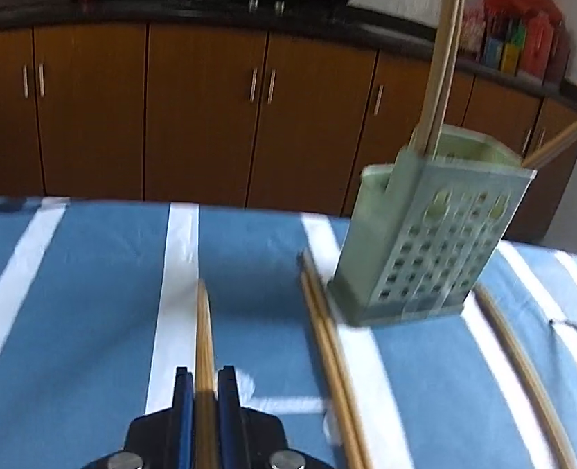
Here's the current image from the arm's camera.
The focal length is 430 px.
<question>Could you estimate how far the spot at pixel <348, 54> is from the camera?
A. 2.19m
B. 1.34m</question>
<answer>B</answer>
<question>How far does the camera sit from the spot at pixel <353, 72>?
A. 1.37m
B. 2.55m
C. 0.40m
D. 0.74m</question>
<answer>A</answer>
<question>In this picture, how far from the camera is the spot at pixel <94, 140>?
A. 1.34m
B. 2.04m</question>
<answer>A</answer>
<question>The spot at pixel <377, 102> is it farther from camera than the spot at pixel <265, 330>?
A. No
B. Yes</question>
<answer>B</answer>
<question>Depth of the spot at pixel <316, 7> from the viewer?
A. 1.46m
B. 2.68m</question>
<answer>A</answer>
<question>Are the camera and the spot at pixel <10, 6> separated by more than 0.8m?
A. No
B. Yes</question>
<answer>B</answer>
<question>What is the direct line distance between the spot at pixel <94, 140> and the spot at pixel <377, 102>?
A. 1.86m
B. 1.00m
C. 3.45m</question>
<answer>B</answer>
